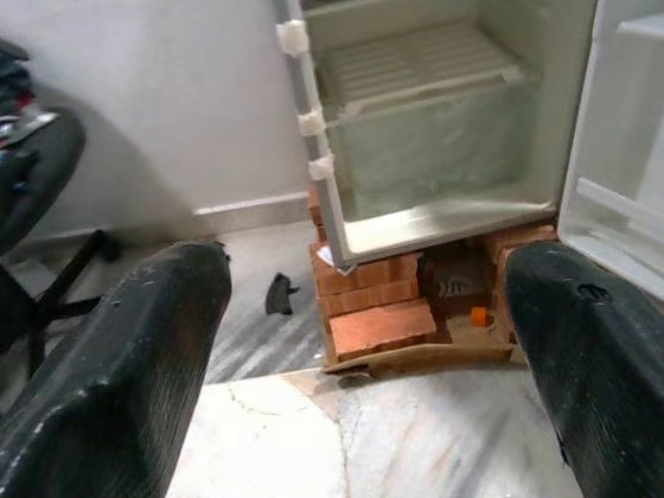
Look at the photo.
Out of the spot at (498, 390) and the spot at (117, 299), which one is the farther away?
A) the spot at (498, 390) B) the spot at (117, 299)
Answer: A
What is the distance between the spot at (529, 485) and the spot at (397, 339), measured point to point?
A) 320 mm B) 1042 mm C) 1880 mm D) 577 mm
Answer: A
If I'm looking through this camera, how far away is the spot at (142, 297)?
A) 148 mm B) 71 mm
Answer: B
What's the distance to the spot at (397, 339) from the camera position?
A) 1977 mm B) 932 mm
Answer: B
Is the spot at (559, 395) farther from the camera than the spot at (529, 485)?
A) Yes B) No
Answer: B
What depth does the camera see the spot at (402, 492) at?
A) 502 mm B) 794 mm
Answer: B
